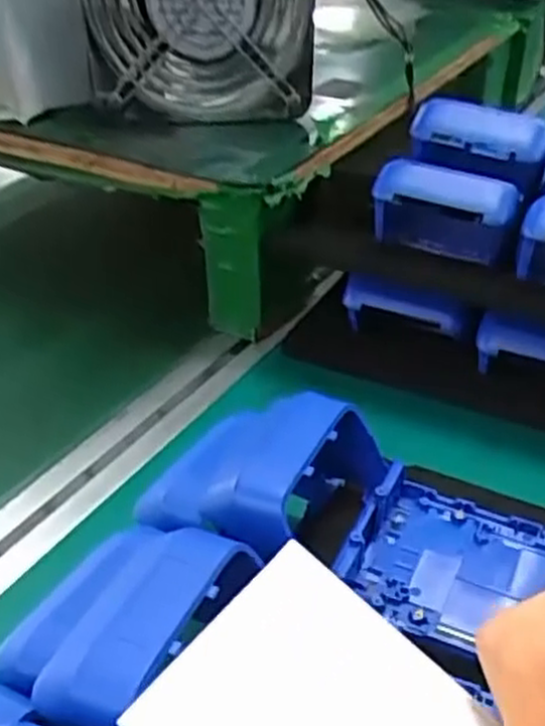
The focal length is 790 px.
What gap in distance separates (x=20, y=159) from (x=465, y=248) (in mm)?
294

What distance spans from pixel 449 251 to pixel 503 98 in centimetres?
59.1

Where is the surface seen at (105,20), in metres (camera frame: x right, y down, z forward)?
(-0.102, -0.211, 0.542)

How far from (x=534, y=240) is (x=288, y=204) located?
15.7 centimetres

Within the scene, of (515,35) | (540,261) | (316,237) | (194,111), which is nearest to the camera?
(540,261)

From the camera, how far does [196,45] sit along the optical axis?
1.812 ft

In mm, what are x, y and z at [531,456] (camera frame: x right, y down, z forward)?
(153, 55, 453)

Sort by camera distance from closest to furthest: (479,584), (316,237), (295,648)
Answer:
(295,648) → (479,584) → (316,237)

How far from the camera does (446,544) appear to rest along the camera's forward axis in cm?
33.3

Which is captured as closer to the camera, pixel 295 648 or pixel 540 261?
pixel 295 648

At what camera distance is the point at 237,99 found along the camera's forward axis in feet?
1.912

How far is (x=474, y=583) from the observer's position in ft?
1.036

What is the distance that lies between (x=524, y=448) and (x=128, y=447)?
9.10 inches

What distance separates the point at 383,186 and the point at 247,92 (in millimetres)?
172

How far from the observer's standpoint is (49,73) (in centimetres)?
56.3

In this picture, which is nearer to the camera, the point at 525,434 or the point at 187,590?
the point at 187,590

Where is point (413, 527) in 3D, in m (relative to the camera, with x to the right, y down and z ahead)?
(0.063, 0.073, 0.343)

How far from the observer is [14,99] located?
0.579 metres

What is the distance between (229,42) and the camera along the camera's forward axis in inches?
21.85

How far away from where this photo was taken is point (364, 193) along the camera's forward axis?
52.5 cm

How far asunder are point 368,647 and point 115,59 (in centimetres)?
46.6

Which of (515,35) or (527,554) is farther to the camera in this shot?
(515,35)

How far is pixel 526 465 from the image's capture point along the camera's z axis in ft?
1.475
